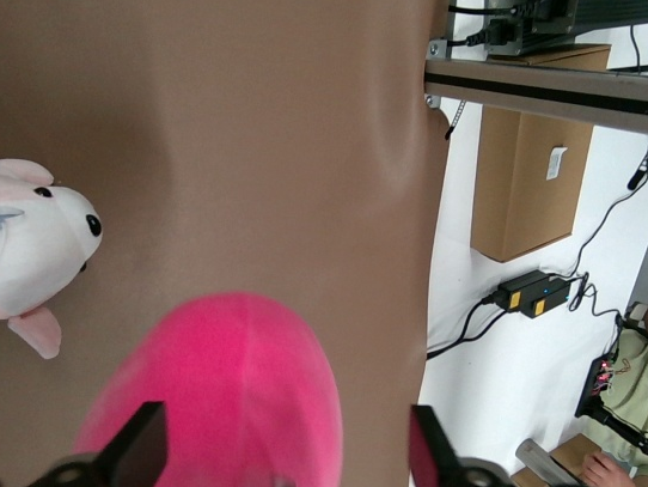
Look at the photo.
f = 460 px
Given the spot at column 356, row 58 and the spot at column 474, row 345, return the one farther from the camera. The spot at column 474, row 345.
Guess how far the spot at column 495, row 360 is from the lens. 37.7 inches.
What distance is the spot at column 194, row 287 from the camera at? 20.8 inches.
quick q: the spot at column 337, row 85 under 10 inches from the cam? Nope.
